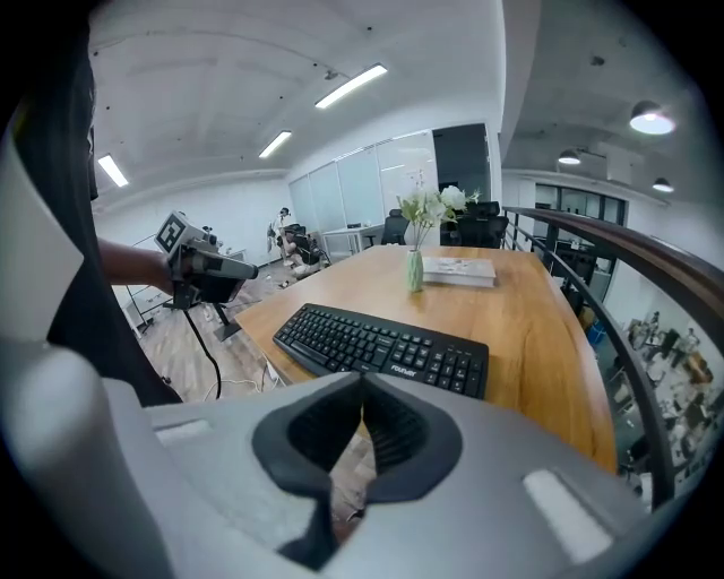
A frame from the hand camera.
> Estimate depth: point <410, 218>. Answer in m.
It's about 0.41 m away.
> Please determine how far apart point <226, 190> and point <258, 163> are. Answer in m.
Close to 1.17 m.
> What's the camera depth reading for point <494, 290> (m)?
The depth is 0.44 m.
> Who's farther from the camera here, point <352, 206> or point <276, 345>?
Point <352, 206> is the farther one.
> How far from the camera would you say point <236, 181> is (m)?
3.71 m.
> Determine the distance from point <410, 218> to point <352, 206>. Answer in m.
roughly 3.76 m
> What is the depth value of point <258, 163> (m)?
About 3.71 m.
